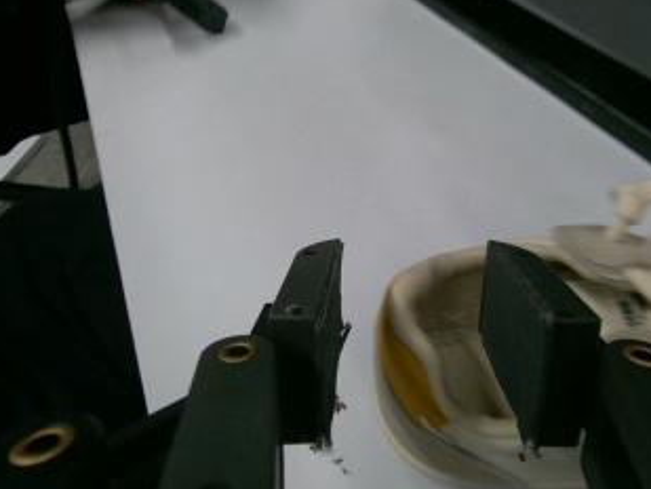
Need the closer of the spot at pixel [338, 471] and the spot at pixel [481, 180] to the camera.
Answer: The spot at pixel [338, 471] is in front.
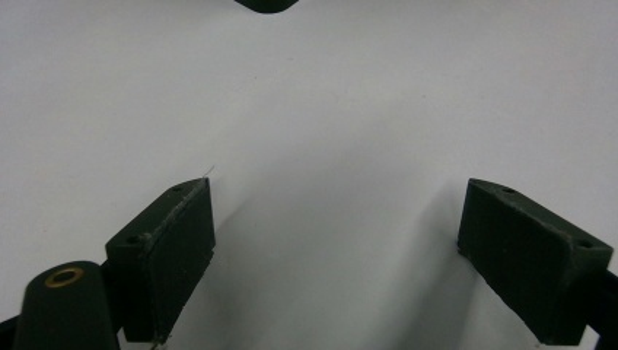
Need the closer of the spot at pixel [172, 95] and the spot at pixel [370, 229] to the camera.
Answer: The spot at pixel [370, 229] is in front.
